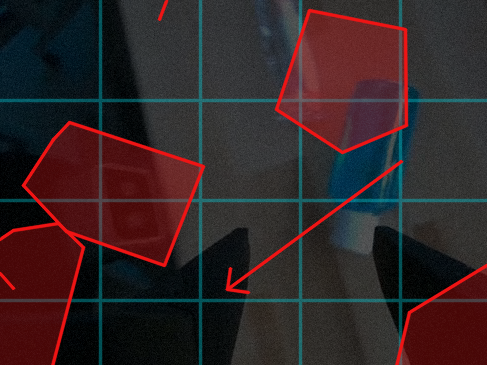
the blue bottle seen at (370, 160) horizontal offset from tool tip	right by 3.3 centimetres
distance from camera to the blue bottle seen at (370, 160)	16.7 centimetres
